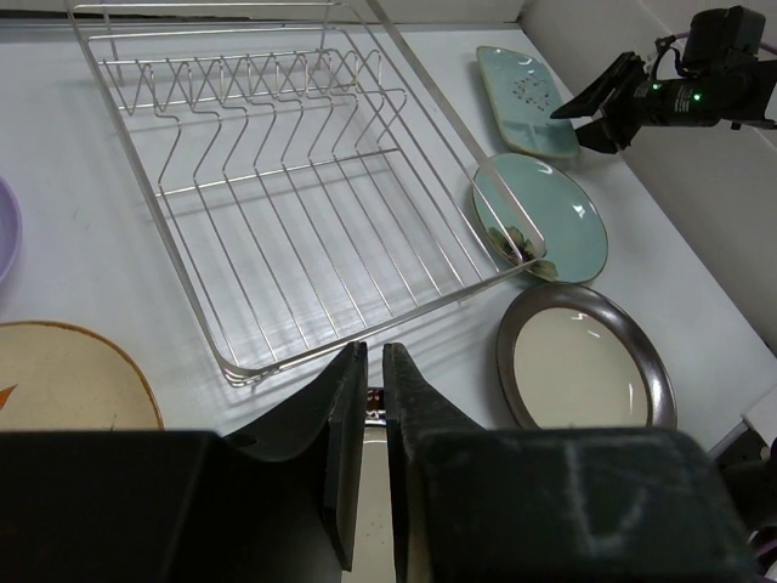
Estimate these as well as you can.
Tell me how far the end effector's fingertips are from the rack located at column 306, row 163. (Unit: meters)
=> From the end effector fingertips to the rack located at column 306, row 163 it is 0.427 m.
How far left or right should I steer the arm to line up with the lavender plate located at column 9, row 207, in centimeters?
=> The side offset from the fingertips to the lavender plate located at column 9, row 207 works out to 31.0 cm to the left.
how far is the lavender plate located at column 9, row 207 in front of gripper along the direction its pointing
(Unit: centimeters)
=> Depth-wise, along the approach, the lavender plate located at column 9, row 207 lies in front of the fingers by 22.3 cm.
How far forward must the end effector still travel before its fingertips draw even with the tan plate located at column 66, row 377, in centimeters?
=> The approach-axis offset between the TCP and the tan plate located at column 66, row 377 is 9.4 cm.
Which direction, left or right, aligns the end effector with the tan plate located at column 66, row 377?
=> Horizontally, the tan plate located at column 66, row 377 is offset from the gripper to the left.
